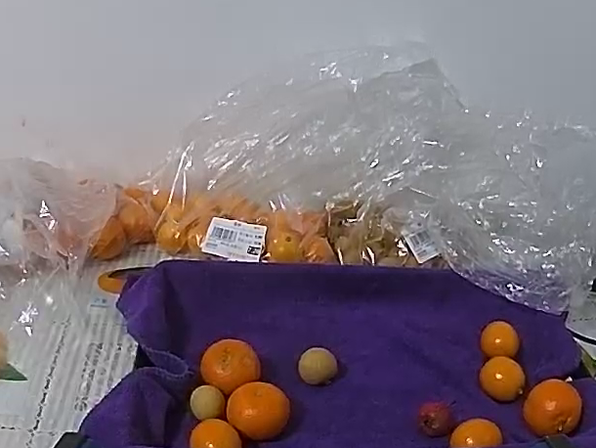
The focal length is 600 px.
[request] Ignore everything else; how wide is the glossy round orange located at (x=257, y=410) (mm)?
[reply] About 39 mm across.
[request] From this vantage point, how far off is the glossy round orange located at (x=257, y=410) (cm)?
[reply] 37.2 cm from the camera.
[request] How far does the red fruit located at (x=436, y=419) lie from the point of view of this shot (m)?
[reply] 0.389 m.
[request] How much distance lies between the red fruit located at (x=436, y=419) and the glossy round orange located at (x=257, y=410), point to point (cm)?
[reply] Roughly 11.9 cm.
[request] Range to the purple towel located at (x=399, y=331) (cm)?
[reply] Roughly 49.2 cm.
